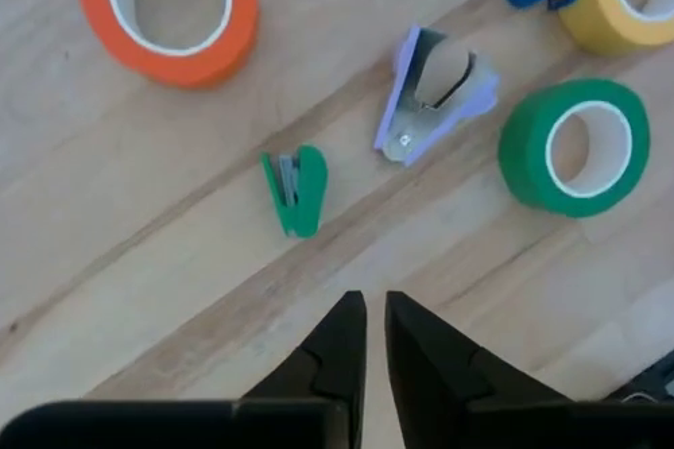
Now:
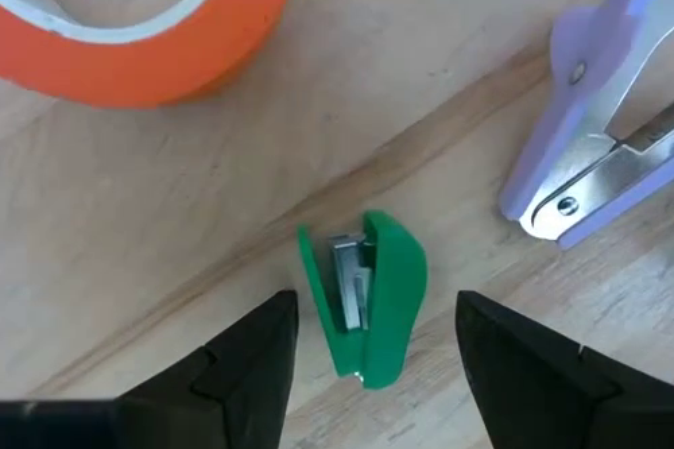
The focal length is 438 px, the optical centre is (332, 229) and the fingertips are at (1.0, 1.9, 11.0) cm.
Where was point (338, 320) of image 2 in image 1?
[283, 200]
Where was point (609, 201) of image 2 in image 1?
[427, 136]
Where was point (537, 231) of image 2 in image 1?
[392, 156]
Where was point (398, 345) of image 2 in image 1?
[314, 208]
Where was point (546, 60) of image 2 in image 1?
[391, 66]
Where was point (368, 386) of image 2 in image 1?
[299, 235]
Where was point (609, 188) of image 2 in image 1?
[425, 129]
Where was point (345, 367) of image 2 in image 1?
[288, 223]
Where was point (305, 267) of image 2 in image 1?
[266, 174]
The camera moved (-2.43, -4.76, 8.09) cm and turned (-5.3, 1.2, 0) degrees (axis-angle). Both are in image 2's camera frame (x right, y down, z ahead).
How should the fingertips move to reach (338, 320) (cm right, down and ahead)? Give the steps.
Match in image 1: (283, 200)
Lens distortion: small
Without the rotation = (283, 200) rotated by (5.3, -1.2, 0) degrees = (273, 159)
Disparity in y = 159 - 320 = -161 px
Pixels from centre = 159 - 229 = -70 px
Depth = (focal length * move down - pixels from centre * move ahead) / disparity = (438 * (-4.76) - (-70) * 8.09) / (-161) = (-2084.88 - (-566.3)) / (-161) = -1518.58 / (-161) = 9.4 cm
Right of the camera = (x - centre x) * depth / focal length = (338 - 332) * 9.4 / 438 = 0.1 cm
Down from the camera = (y - centre y) * depth / focal length = (320 - 229) * 9.4 / 438 = 2.0 cm
Offset = (right, down, depth) - fingertips = (0.1, 2.0, 9.4) - (1.0, 1.9, 11.0) = (-0.9, 0.1, -1.6) cm
If I closed now, would that point be between the fingertips? yes
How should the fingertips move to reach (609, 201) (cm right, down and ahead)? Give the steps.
Match in image 1: (427, 136)
Lens distortion: small
Without the rotation = (427, 136) rotated by (5.3, -1.2, 0) degrees = (420, 93)
Disparity in x = 420 - 609 = -189 px
Pixels from centre = 420 - 332 = 88 px
Depth = (focal length * move right - pixels from centre * move ahead) / disparity = (438 * (-2.43) - 88 * 8.09) / (-189) = (-1064.34 - 711.92) / (-189) = -1776.26 / (-189) = 9.4 cm
Right of the camera = (x - centre x) * depth / focal length = (609 - 332) * 9.4 / 438 = 5.9 cm
Down from the camera = (y - centre y) * depth / focal length = (201 - 229) * 9.4 / 438 = -0.6 cm
Offset = (right, down, depth) - fingertips = (5.9, -0.6, 9.4) - (1.0, 1.9, 11.0) = (4.9, -2.5, -1.6) cm
If I closed now, would that point be between the fingertips? no
